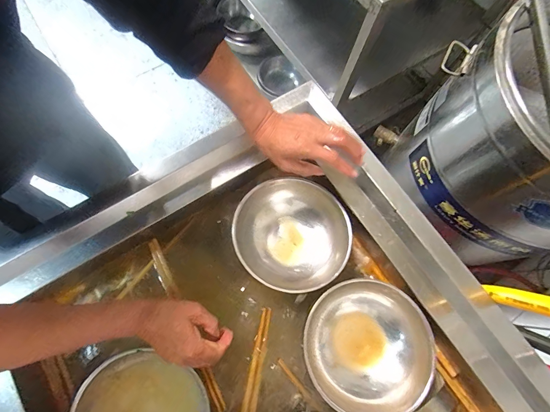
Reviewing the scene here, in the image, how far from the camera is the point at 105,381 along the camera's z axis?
457mm

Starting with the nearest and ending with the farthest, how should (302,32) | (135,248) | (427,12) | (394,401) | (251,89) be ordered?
(251,89)
(394,401)
(135,248)
(302,32)
(427,12)

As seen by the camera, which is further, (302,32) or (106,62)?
(106,62)

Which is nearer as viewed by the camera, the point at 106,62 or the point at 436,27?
the point at 436,27

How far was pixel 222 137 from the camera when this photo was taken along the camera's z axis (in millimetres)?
496

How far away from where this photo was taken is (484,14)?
99.5 cm

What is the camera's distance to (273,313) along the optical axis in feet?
1.64

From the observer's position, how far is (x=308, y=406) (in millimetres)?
472

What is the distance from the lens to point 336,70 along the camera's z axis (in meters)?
0.86

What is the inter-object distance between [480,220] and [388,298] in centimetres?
37.3

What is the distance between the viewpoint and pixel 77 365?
450 mm

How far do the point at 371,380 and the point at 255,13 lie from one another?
1057mm

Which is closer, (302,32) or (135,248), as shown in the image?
(135,248)

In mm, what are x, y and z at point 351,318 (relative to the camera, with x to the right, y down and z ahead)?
(124, 183, 528)

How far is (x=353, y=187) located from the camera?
0.50 m

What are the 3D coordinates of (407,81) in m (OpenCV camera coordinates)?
(0.586, -0.557, 1.407)

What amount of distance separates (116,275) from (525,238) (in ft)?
2.60

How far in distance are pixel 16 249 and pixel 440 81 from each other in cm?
151.3

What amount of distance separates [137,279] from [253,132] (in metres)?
0.30

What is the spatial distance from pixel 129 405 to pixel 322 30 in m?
1.00

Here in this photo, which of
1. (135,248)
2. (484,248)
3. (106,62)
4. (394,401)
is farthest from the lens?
(106,62)

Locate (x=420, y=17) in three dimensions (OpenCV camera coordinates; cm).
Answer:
(53.8, -69.9, 116.5)

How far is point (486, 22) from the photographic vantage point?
3.315 feet
